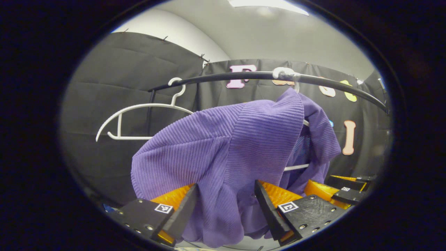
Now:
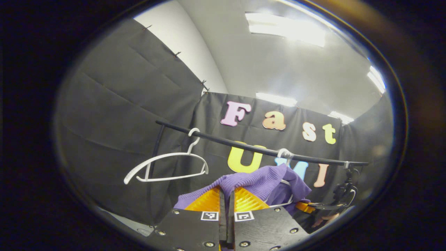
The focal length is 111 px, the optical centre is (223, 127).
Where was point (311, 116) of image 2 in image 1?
[324, 71]
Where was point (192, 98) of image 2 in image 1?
[193, 71]
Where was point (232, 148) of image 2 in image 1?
hidden
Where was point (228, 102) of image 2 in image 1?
[231, 67]
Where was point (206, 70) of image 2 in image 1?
[203, 48]
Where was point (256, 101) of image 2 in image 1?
[260, 61]
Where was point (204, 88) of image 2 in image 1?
[204, 61]
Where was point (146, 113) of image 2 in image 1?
[146, 94]
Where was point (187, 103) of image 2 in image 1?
[189, 77]
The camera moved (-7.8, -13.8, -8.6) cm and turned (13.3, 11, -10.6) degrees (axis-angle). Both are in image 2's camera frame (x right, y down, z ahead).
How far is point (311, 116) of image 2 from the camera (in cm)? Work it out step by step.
In image 1: (324, 71)
Lens distortion: too large to triangulate
Depth by eye ≈ 100.4 cm
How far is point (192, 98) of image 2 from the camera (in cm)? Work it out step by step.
In image 1: (193, 71)
Lens distortion: too large to triangulate
Depth by eye ≈ 126.4 cm
